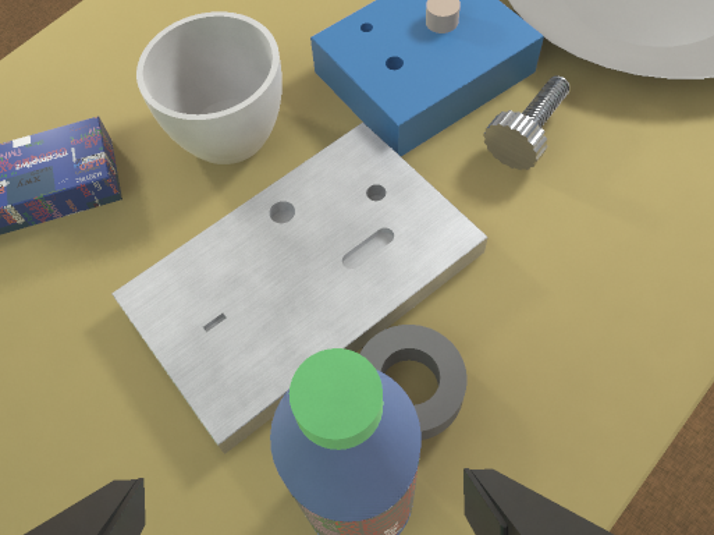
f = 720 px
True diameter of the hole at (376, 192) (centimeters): 1.2
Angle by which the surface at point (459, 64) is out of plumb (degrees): 90
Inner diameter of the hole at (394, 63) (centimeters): 1.2
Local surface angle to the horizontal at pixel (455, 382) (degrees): 0
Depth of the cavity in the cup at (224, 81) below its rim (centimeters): 6.4
